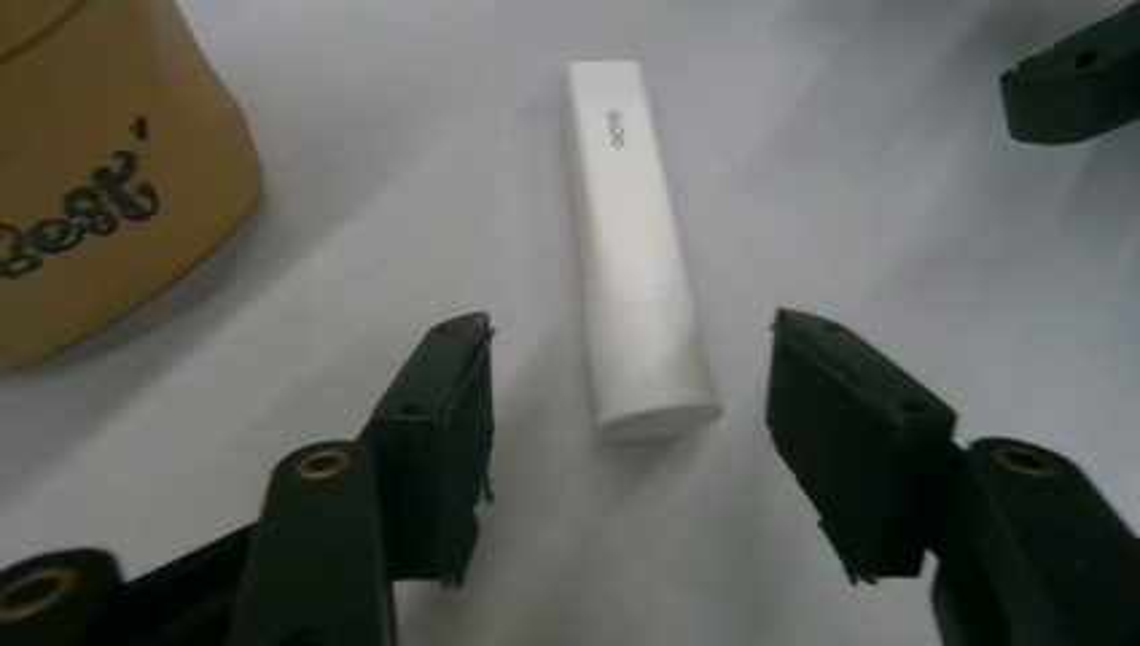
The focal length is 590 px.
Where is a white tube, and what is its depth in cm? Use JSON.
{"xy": [654, 394], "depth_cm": 10.7}
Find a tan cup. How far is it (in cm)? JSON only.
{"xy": [127, 154], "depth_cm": 9.8}
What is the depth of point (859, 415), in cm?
7.3
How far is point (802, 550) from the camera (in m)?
0.120
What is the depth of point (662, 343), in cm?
11.2
